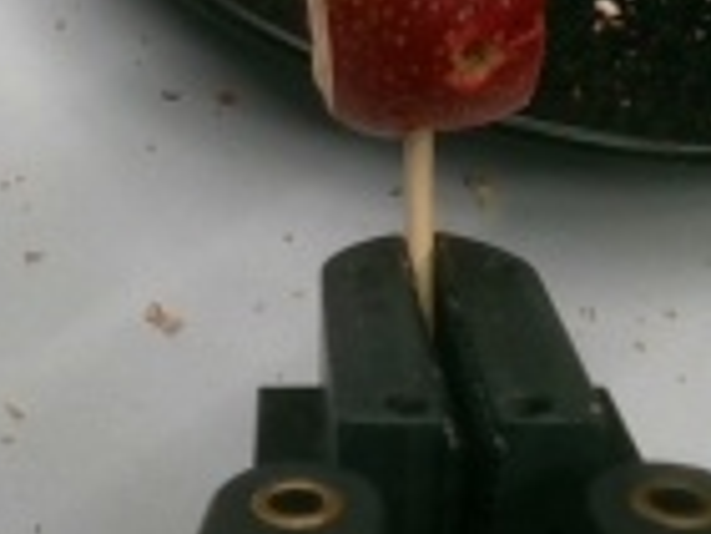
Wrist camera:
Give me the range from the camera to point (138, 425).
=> Point (138, 425) appears at a camera distance of 14.6cm.
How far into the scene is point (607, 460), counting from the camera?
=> From the viewpoint of this photo, point (607, 460) is 7.7cm away.
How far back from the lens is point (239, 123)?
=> From the viewpoint of this photo, point (239, 123) is 18.3cm away.
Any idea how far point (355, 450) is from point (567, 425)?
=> The distance of point (355, 450) from point (567, 425) is about 1.5cm.
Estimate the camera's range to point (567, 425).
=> Point (567, 425) appears at a camera distance of 7.6cm.
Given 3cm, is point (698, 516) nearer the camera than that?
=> nope
